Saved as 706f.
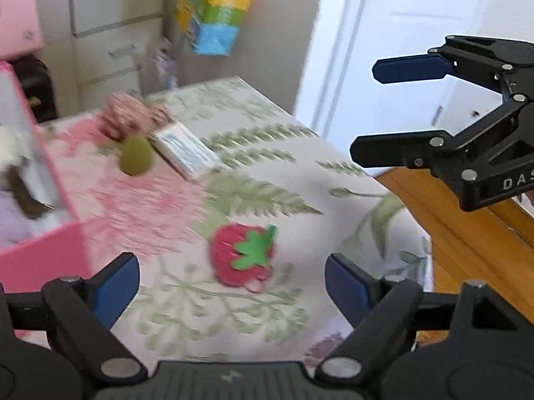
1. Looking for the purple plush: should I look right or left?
left
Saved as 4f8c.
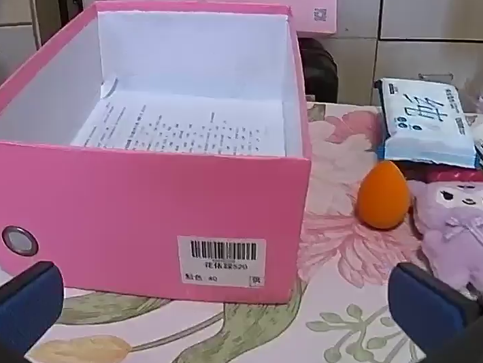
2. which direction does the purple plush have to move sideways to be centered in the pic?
left
